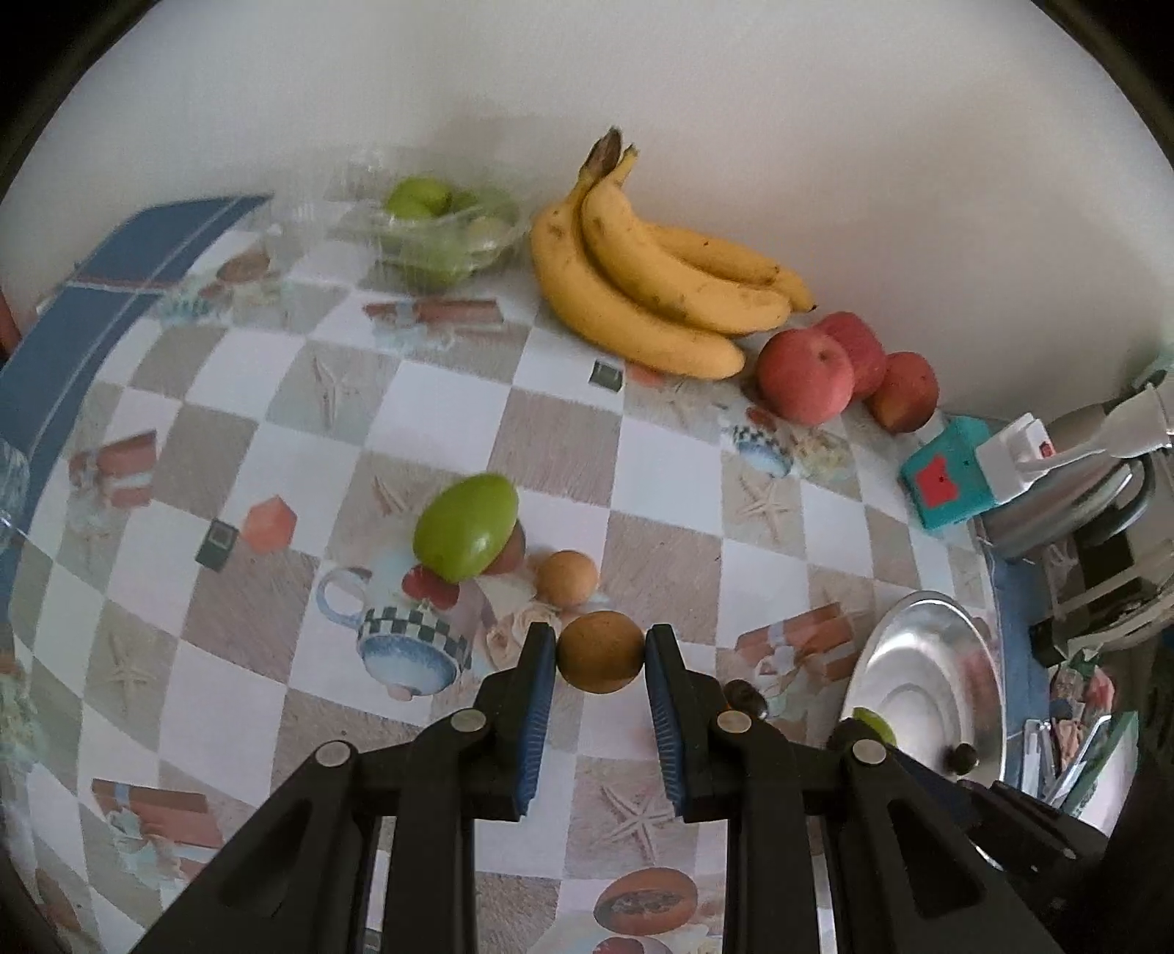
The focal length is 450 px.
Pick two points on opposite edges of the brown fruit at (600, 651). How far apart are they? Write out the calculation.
Physical span ≈ 2.4 cm
Endpoints: (600, 610), (600, 694)
Span in the image = 694 − 610 = 84 px
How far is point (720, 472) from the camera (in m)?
0.263
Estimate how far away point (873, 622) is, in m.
0.257
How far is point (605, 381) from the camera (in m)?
0.267
